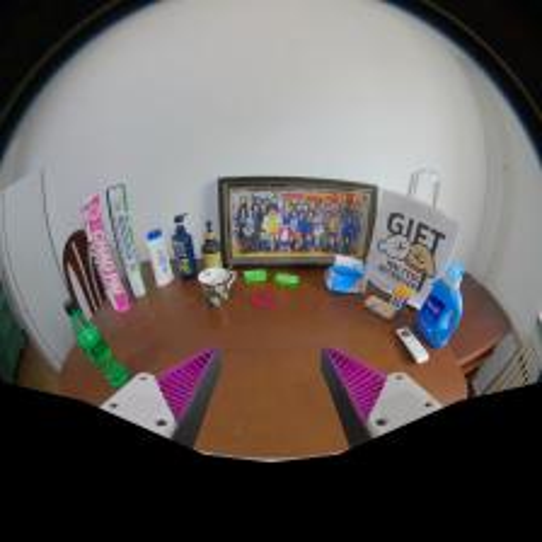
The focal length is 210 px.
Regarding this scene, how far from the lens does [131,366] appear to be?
412mm

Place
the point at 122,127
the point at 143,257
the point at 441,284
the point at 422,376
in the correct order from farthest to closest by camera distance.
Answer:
1. the point at 143,257
2. the point at 122,127
3. the point at 441,284
4. the point at 422,376

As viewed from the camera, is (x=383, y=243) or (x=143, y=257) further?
(x=143, y=257)

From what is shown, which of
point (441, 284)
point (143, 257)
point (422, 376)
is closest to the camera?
point (422, 376)

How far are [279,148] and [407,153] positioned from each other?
1.931 ft

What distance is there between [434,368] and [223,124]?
3.474ft

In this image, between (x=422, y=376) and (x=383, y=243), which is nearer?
(x=422, y=376)

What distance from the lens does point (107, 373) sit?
0.314 meters

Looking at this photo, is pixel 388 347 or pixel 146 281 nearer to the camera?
pixel 388 347

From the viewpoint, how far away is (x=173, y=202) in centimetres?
78.3

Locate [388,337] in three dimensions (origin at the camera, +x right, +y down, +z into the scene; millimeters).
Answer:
(336, 193, 520)

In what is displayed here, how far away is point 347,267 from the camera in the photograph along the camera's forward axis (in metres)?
0.682

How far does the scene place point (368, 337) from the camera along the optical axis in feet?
1.734

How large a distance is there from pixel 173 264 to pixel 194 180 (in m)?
0.380

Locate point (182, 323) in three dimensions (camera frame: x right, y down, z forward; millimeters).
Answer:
(-261, 155, 571)

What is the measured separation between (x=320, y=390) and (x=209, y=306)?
1.366ft

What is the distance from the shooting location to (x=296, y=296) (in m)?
0.694

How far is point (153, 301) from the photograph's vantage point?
647mm

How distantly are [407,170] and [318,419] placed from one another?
99.9 centimetres

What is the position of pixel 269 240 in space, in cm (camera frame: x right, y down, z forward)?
(-0.6, -11.3, 80.9)

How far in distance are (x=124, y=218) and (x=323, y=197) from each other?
699mm

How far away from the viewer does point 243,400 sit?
1.241 ft

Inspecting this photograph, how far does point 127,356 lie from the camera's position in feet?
1.425
